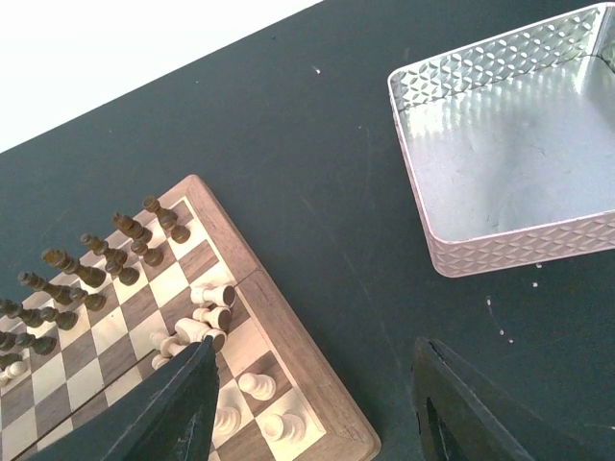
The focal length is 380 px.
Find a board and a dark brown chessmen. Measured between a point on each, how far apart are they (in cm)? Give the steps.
Board: pixel (99, 360), depth ≈ 29.4 cm
Dark brown chessmen: pixel (99, 245), depth ≈ 31.8 cm
Offset in the image plane ≈ 9.1 cm
Depth offset = 31.8 - 29.4 = 2.4 cm
Straight-line distance = √(offset in the image plane² + depth offset²) = √(9.1² + 2.4²) = 9.4 cm
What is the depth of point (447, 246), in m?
0.225
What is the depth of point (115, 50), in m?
0.543
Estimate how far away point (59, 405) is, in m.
0.285
